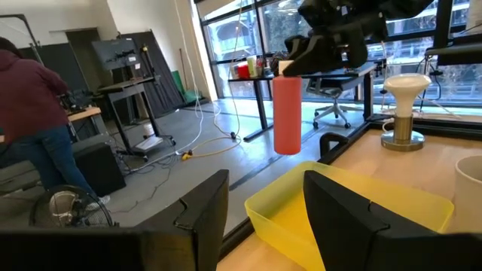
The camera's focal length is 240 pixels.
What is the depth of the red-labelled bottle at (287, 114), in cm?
40.5
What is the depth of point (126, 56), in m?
2.824
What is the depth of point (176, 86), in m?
5.185
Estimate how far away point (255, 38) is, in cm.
427.4
